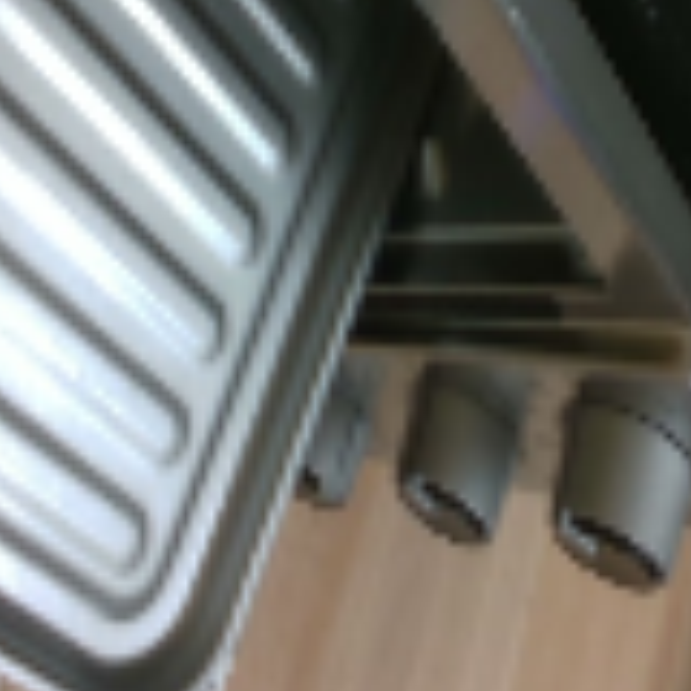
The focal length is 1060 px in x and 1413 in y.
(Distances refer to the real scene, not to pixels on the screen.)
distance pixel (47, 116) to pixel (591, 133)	120 mm.
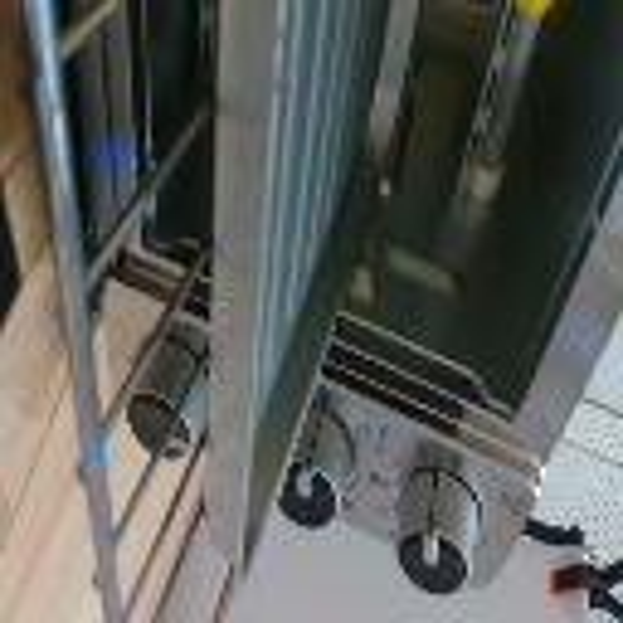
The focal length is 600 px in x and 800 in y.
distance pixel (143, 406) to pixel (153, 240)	54 mm.
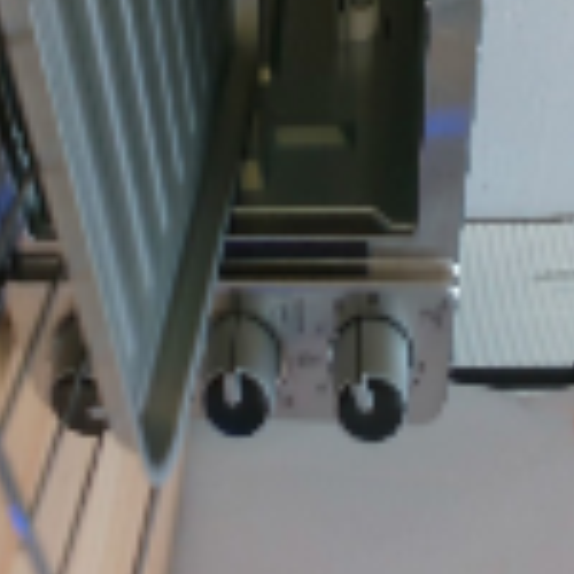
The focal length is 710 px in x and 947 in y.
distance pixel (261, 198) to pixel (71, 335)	94 mm.
